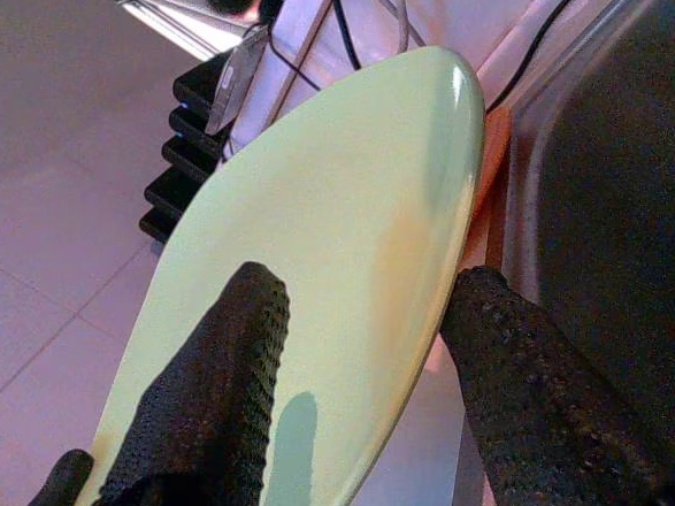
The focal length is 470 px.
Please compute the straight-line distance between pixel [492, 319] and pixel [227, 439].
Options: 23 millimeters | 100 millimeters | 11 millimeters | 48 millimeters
48 millimeters
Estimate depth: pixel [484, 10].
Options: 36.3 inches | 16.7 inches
16.7 inches
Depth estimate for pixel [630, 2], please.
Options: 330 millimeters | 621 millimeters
330 millimeters
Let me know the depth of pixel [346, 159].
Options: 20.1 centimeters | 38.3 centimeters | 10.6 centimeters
20.1 centimeters
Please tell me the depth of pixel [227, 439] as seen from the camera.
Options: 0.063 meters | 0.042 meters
0.063 meters
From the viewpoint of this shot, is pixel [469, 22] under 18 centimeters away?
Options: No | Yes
No
